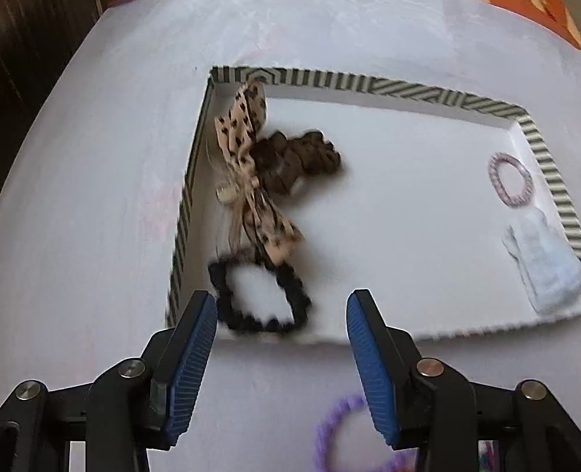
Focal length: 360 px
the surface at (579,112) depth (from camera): 14.5 in
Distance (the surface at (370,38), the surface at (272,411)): 14.2 in
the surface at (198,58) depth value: 13.0 in
